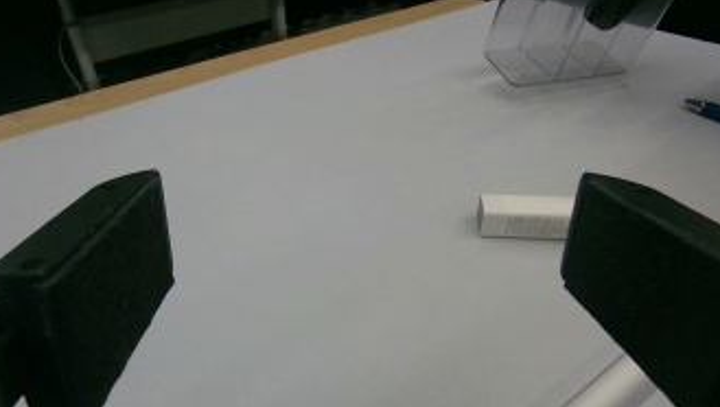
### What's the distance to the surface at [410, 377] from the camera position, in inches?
It's roughly 8.6 inches from the lens.

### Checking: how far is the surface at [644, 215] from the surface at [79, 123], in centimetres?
Close to 44.6 centimetres.

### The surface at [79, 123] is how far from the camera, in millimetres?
408 millimetres from the camera.

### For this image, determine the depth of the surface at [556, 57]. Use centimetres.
44.1 centimetres or so.

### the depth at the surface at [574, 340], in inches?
Estimated at 9.3 inches.

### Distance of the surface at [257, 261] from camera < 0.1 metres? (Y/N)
N

